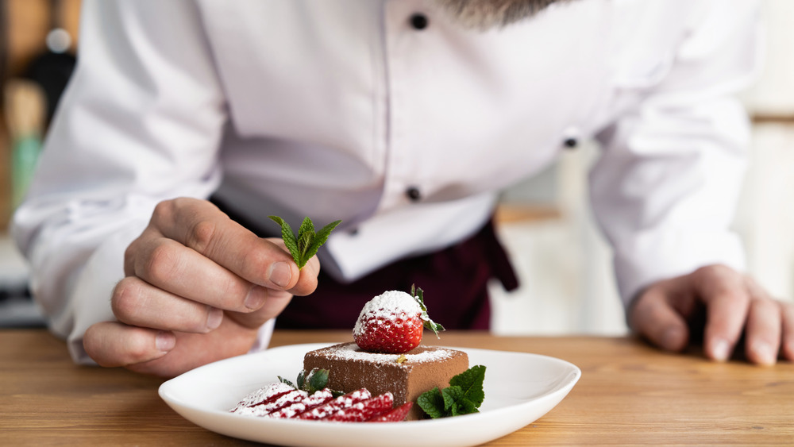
Question: What does the whole strawberry at pixel (393,322) measure across? (Unit: centimeters)
Answer: approx. 3.4 cm

Question: please estimate depth for the whole strawberry at pixel (393,322)
(Unit: centimeters)
Answer: approx. 55.1 cm

Question: Measure longest side of the chocolate cake slice. (Unit: centimeters)
Answer: approx. 8.5 cm

